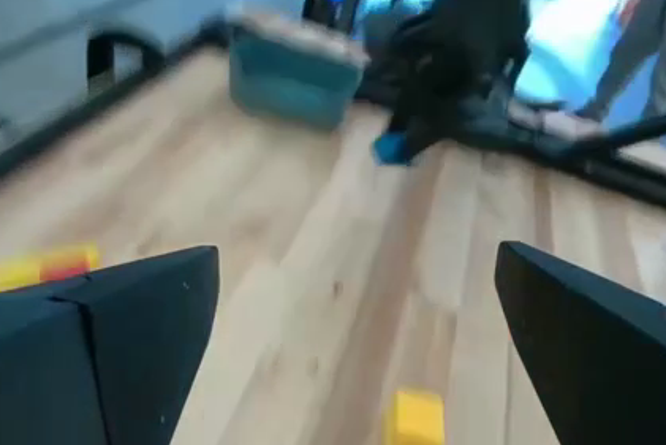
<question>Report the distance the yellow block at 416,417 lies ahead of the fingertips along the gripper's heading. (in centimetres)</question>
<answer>15.2</answer>
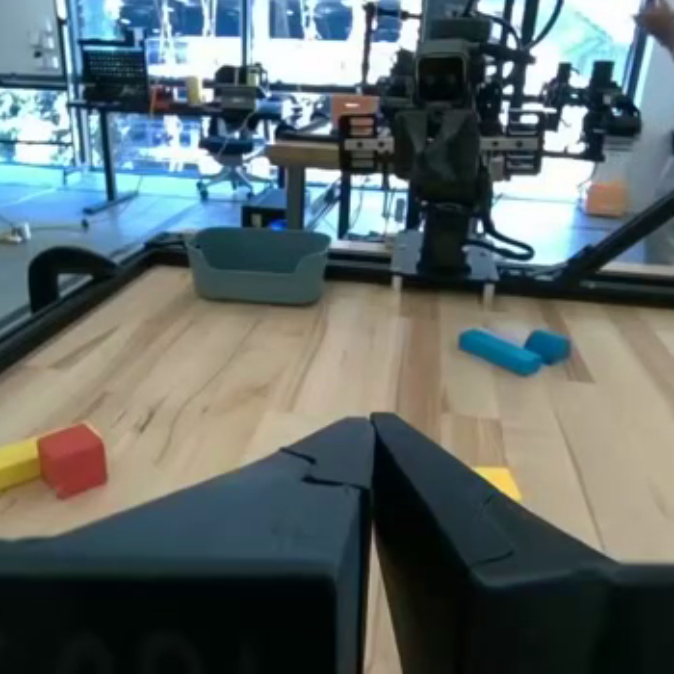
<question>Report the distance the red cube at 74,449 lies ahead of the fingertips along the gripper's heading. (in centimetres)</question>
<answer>22.7</answer>
